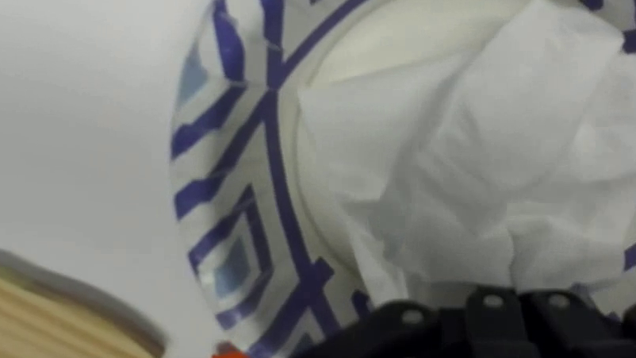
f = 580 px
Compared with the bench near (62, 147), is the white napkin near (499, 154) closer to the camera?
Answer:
Yes
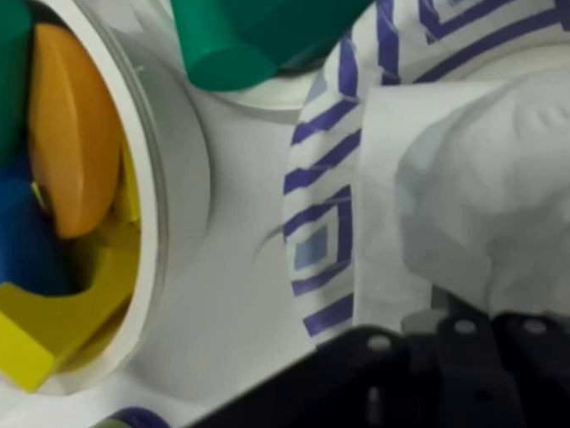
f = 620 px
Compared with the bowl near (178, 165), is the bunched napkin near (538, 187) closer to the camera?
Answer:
Yes
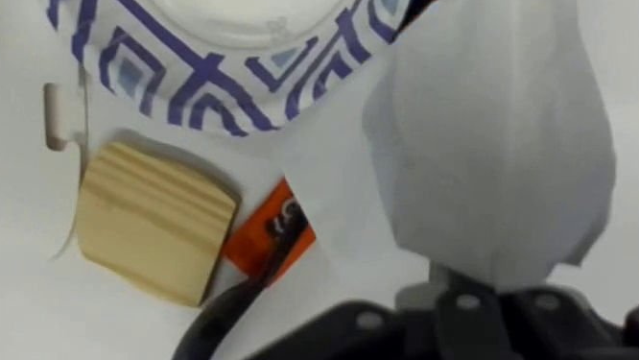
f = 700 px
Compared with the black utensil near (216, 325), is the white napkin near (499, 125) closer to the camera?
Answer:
Yes
